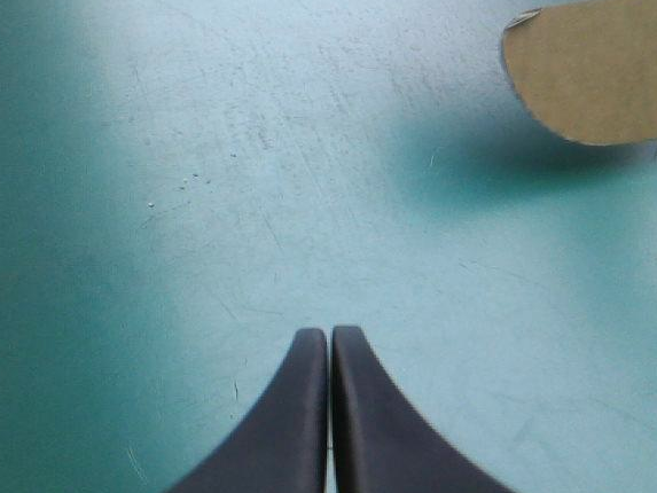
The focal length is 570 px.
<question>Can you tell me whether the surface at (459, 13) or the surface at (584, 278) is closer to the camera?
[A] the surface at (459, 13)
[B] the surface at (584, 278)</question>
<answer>B</answer>
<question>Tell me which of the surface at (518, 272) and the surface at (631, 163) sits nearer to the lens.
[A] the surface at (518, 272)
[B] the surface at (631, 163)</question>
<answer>A</answer>
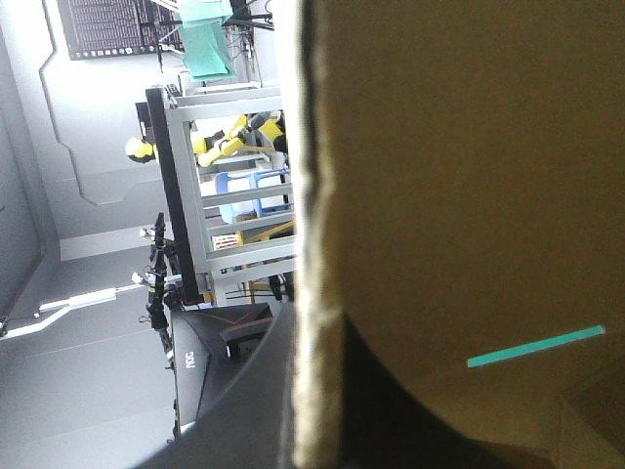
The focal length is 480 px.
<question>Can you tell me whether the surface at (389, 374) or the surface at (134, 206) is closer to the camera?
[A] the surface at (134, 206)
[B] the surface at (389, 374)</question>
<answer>B</answer>
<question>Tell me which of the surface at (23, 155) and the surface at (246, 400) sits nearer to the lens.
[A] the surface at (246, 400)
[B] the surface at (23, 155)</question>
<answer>A</answer>
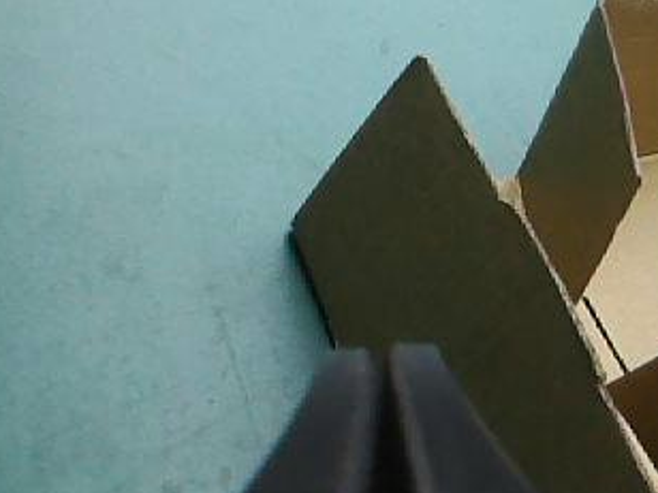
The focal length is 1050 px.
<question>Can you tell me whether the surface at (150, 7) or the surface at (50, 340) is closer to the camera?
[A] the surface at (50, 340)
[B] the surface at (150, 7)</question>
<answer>A</answer>
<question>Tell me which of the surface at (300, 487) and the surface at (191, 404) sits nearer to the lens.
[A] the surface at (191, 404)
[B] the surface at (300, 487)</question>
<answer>B</answer>
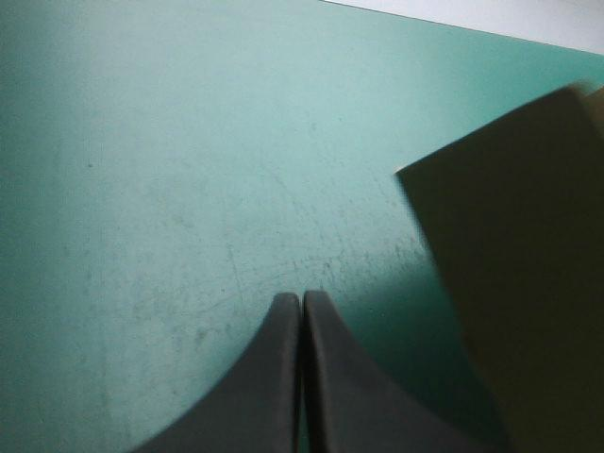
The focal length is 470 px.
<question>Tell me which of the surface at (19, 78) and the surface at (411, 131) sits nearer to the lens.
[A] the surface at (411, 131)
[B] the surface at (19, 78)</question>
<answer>B</answer>
